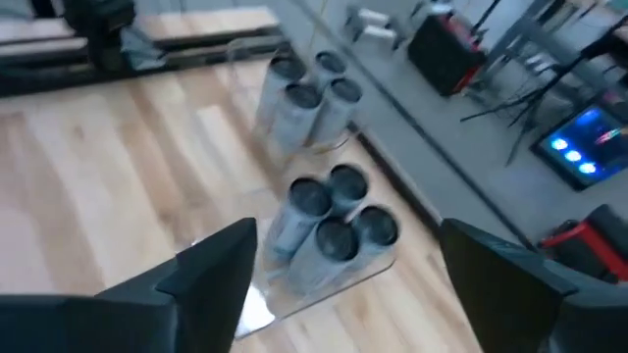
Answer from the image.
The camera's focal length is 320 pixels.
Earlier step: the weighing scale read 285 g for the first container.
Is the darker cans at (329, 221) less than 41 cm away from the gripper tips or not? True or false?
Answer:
True
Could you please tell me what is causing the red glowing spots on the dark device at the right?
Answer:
The glowing spots are blue, not red.
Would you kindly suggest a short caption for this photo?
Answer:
Grouped cylinders on a wooden workbench
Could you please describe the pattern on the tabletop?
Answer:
The tabletop has a wood-grain pattern made of lighter and darker strips.
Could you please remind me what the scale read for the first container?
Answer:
The scale read 285 g for the first container.
